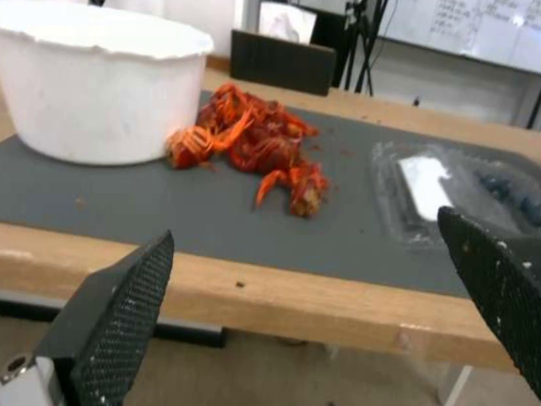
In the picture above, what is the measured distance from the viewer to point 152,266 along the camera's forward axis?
0.10 metres

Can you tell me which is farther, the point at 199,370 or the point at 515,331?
the point at 199,370

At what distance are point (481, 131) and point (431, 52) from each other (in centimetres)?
254.3

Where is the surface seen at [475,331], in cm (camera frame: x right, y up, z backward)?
(14.8, -7.0, -22.5)

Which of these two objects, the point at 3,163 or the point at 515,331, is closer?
the point at 515,331

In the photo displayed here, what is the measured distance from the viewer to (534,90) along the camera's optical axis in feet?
10.00

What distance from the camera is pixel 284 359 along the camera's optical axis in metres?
1.18

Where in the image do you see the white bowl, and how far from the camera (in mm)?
(93,87), 274 mm

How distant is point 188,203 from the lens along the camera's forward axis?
0.29 m

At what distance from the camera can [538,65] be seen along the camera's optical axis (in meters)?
2.74

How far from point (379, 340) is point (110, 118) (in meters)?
0.27

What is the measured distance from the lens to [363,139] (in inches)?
20.49

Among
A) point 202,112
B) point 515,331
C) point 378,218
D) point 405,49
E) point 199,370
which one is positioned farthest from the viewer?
point 405,49

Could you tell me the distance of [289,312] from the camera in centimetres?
21.8

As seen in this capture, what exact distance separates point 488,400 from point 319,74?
116.3 centimetres

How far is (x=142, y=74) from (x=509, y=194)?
44.4cm

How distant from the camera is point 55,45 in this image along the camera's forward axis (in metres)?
0.25

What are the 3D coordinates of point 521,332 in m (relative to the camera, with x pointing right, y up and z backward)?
(0.062, -0.024, -0.076)
